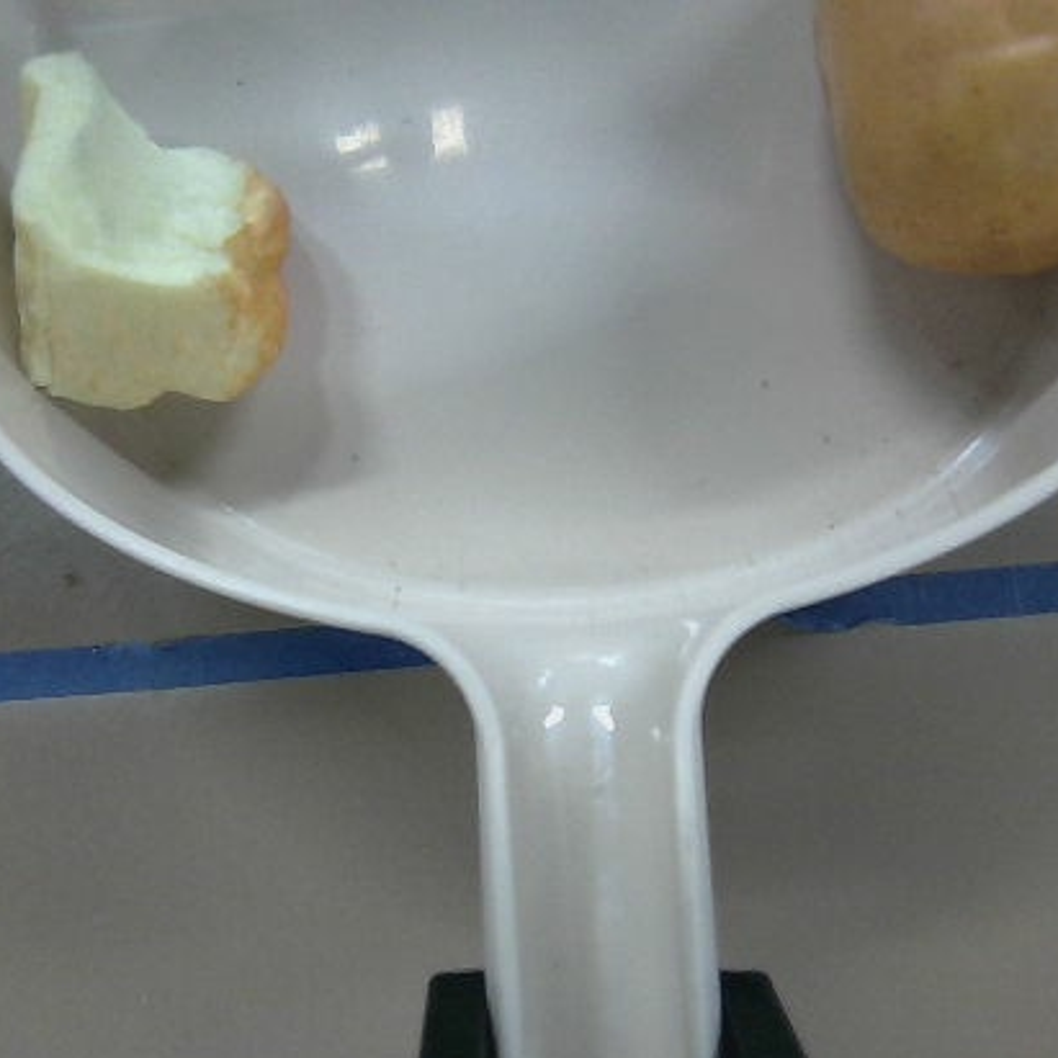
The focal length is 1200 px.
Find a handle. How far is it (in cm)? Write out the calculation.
Location: (588, 719)
Edges: (488, 933), (712, 928)
Apparent size = sqrt((712 - 488)^2 + (933 - 928)^2) = 224 px
Physical size: about 2.9 cm
Distance = focal length * physical size / apparent size = 1200 * 2.9 / 224 = 15.5 cm
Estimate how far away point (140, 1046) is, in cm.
23.2
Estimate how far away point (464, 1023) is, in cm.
14.3
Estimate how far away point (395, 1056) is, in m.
0.230
